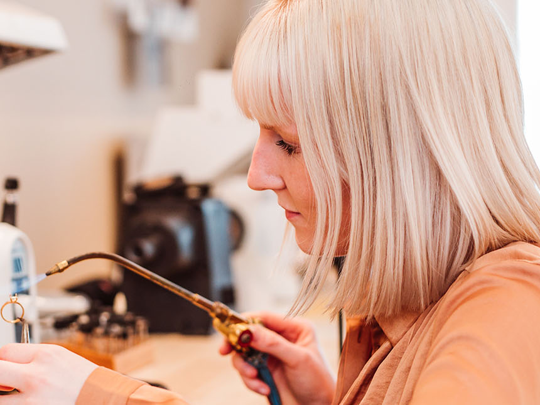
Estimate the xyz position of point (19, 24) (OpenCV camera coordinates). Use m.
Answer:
(-0.31, -0.22, 1.00)

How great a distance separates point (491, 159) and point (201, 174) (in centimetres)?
130

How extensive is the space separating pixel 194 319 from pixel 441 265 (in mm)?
883

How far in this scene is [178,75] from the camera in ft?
8.50

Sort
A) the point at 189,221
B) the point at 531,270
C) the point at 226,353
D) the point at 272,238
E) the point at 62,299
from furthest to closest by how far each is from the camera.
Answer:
the point at 272,238, the point at 189,221, the point at 62,299, the point at 226,353, the point at 531,270

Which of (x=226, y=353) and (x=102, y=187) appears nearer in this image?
(x=226, y=353)

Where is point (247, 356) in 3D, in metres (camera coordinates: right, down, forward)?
(-0.03, 0.17, 0.91)

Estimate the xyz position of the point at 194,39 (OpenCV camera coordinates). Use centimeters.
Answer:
(-25, -55, 272)

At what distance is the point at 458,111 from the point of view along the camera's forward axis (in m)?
0.65

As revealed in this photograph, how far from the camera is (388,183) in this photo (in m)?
0.66

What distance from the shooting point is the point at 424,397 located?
0.57 meters

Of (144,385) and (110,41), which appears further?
(110,41)

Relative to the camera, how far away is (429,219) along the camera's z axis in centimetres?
66

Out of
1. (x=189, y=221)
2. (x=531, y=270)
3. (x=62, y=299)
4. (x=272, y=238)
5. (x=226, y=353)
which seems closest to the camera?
(x=531, y=270)

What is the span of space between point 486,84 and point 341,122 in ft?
0.39

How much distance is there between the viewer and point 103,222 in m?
2.05

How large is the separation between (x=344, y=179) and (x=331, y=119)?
0.05 metres

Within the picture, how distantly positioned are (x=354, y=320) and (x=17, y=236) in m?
0.40

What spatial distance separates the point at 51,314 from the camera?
4.02 feet

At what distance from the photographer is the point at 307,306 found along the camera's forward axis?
750mm

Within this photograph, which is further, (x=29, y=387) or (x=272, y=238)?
(x=272, y=238)

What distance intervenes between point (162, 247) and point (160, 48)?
1.04 meters

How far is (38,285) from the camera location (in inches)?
53.1
